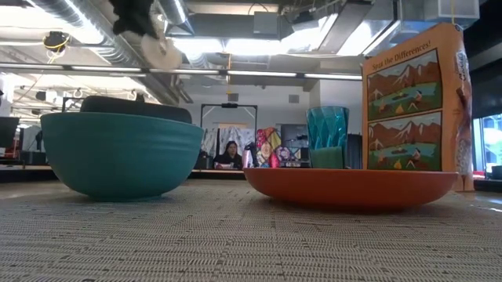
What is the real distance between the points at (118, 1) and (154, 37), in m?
0.10
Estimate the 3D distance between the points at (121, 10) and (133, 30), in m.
0.05
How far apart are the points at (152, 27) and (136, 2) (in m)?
0.06
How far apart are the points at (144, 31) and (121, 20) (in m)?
0.06
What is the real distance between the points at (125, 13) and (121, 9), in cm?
1.5
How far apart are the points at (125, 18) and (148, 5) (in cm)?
6.3
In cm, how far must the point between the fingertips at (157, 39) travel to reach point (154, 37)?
1.4
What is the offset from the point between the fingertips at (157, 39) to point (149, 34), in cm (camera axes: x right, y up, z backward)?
-1.2, 0.5, 1.9
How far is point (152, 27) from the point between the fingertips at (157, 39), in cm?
2.8
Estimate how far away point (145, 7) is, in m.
0.58
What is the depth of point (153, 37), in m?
0.60
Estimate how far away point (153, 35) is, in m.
0.60
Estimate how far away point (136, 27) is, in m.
0.60
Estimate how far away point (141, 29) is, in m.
0.61
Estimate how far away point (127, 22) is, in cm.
59.2
